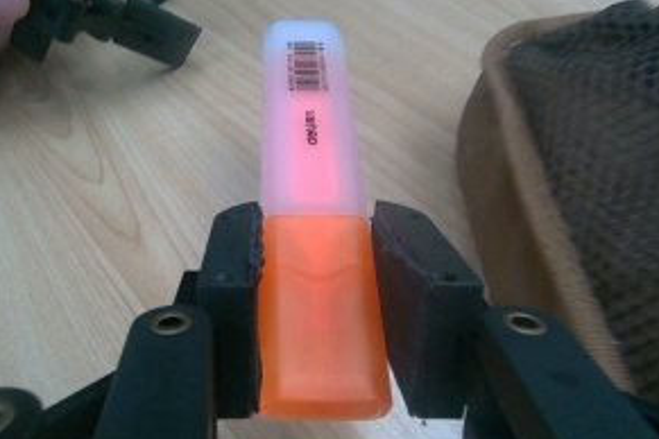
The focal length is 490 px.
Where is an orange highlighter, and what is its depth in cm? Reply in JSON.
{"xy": [320, 322], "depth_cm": 8.7}
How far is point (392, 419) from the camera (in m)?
0.139
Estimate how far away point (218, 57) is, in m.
0.263
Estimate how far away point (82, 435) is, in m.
0.063
